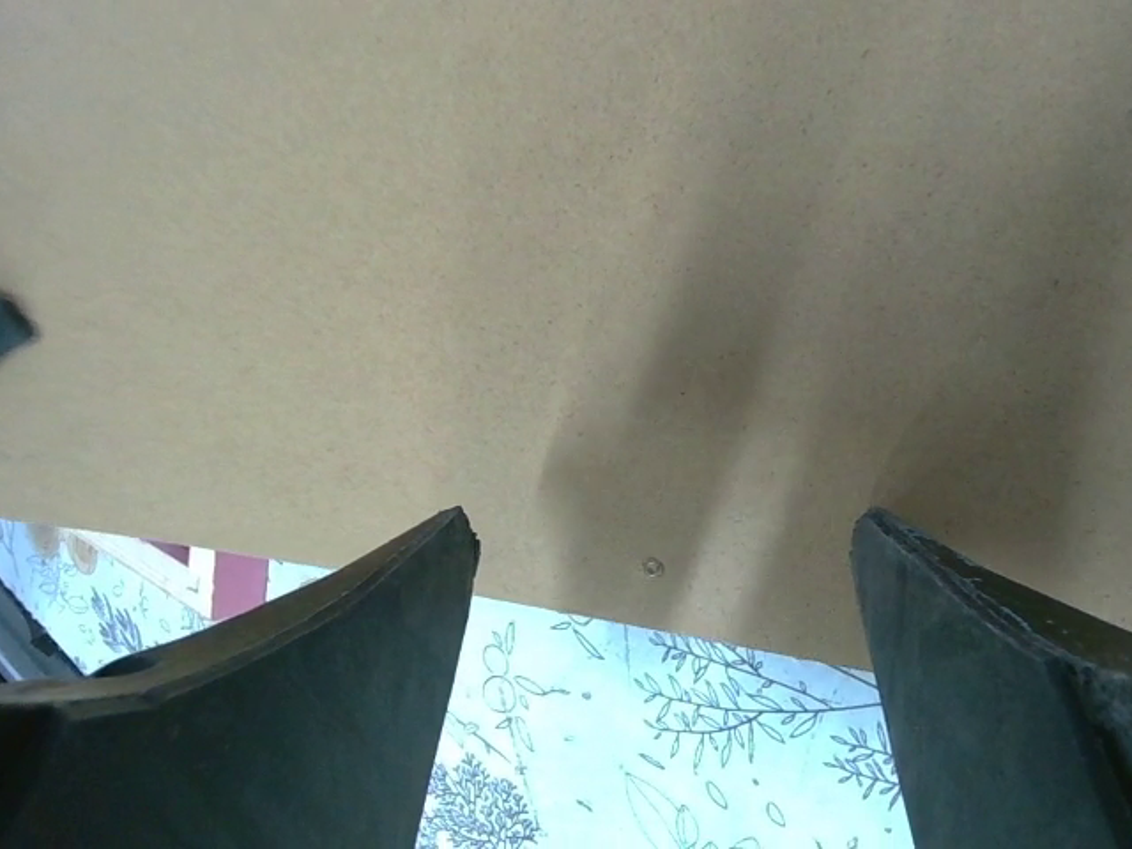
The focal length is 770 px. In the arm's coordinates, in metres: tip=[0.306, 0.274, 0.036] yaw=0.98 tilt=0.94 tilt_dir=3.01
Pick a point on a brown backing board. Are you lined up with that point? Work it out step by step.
Brown backing board: at (660, 278)
Going straight down, the gripper lands at: (710, 512)
Offset right in the picture ≈ -0.008 m
Offset up in the picture ≈ 0.050 m
Picture right, in the arm's axes = (cos(yaw), sin(yaw)) = (cos(0.98), sin(0.98)) = (0.557, 0.830)
Picture up, in the arm's axes = (-sin(yaw), cos(yaw)) = (-0.830, 0.557)
Move = offset right * picture right + offset up * picture up = -0.008 * (0.557, 0.830) + 0.050 * (-0.830, 0.557) = (-0.046, 0.021) m
Target = tip + move = (0.306, 0.274) + (-0.046, 0.021) = (0.260, 0.295) m
Distance to move = sqrt((-0.046)^2 + 0.021^2) = 0.051 m
Lined up (within 0.02 m)? 0.051 >= 0.02, so no
